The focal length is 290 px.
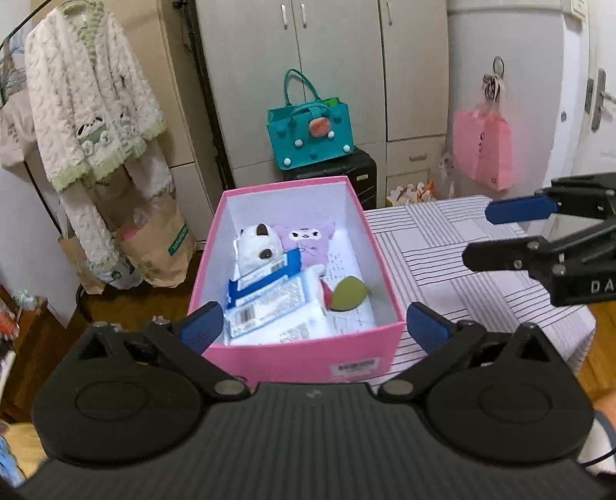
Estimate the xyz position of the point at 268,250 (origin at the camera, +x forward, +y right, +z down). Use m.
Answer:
(0.410, -0.061, 0.018)

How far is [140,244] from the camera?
1.00 m

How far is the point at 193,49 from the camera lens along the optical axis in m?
1.05

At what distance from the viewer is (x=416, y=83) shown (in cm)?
111.0

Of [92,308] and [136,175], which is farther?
[92,308]

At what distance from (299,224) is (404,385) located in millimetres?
448

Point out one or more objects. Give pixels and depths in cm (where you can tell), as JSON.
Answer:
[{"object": "black suitcase", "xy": [347, 173]}, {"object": "teal bag", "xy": [310, 133], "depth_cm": 99.1}, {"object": "pink box", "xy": [308, 358], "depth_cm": 25.2}, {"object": "white plush", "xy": [256, 246], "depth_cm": 41.5}, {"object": "purple plush", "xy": [304, 239], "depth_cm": 45.7}, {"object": "fluffy white robe", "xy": [89, 104], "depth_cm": 63.5}]

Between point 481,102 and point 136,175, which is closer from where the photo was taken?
point 481,102

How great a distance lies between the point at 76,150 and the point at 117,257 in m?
0.43

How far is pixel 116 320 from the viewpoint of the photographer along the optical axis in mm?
1212

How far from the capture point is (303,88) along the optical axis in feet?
3.44

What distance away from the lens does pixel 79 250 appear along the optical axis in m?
1.01

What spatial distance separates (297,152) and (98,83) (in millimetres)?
796

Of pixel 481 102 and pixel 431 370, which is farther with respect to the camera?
pixel 481 102

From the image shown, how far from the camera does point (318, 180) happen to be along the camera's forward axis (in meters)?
0.46

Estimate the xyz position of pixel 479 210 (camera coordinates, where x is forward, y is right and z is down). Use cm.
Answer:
(54.3, 36.5, -5.9)

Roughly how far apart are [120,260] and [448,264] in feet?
4.10

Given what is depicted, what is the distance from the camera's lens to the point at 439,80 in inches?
43.74
